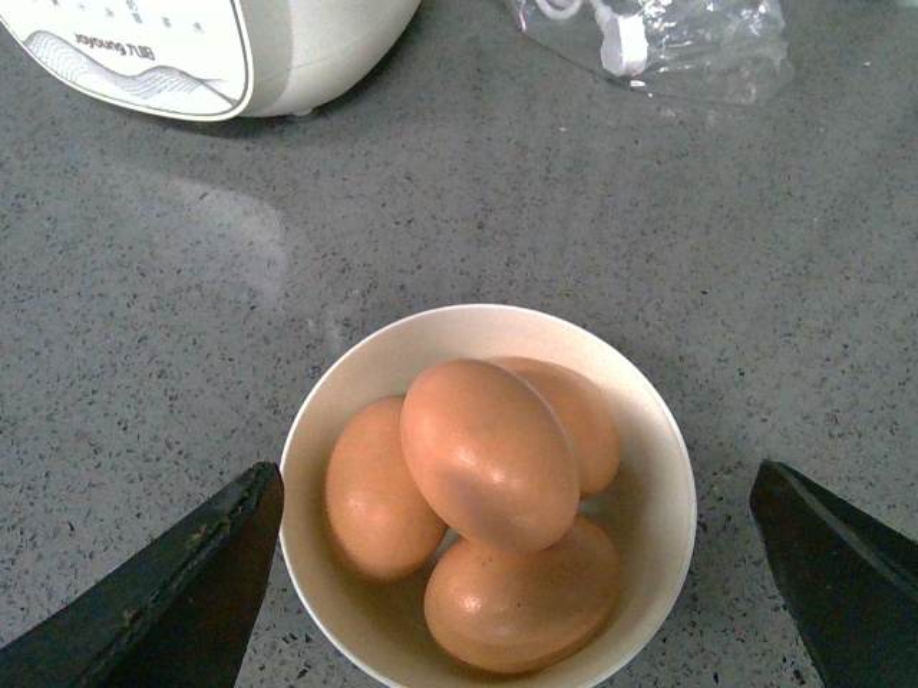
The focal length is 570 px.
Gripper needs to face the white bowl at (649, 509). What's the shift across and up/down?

Right by 4.8 cm and down by 5.5 cm

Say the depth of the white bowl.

About 16.8 cm

